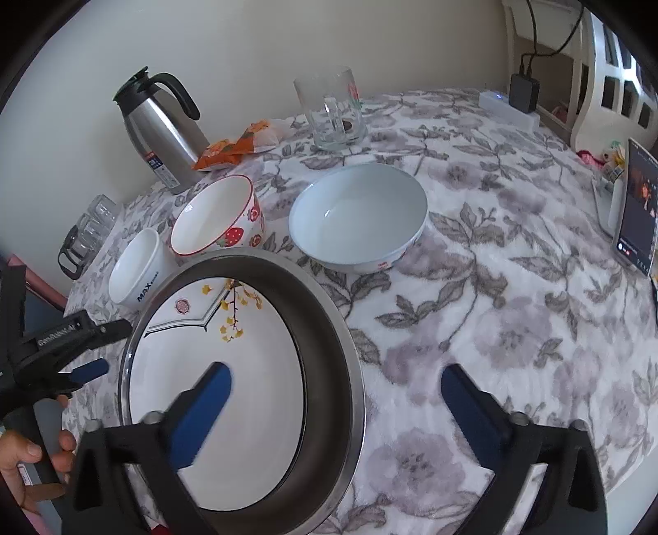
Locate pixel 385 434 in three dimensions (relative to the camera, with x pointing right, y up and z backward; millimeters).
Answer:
(37, -105, -160)

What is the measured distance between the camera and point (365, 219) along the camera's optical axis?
0.22 m

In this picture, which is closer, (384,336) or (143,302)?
(384,336)

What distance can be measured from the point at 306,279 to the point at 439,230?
14.4 centimetres

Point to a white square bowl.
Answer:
(139, 271)

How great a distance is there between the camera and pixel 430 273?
206 millimetres

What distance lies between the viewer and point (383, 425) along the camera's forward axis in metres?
0.16

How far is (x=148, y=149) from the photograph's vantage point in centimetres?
31.8

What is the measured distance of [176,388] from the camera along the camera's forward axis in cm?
18.8

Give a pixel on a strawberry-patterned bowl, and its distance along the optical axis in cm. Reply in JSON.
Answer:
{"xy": [217, 217], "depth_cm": 30.0}

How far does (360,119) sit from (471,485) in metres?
0.42

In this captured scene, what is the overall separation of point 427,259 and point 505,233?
0.09 m

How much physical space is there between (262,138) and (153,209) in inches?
11.92

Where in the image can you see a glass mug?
[333,110]

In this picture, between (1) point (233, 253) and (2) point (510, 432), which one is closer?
(2) point (510, 432)

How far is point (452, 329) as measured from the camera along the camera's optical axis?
182 mm

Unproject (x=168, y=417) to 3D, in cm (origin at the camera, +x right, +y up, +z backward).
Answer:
(-5.4, -4.2, -6.2)

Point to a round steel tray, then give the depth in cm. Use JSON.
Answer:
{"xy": [324, 329], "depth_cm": 14.8}

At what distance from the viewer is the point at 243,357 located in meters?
0.18

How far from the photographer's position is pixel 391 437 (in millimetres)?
158

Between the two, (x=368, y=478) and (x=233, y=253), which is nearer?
(x=368, y=478)

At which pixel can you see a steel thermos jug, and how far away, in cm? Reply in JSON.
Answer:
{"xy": [164, 127], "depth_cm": 30.6}

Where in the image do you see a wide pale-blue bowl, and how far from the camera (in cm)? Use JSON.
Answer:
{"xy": [357, 217], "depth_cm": 22.6}
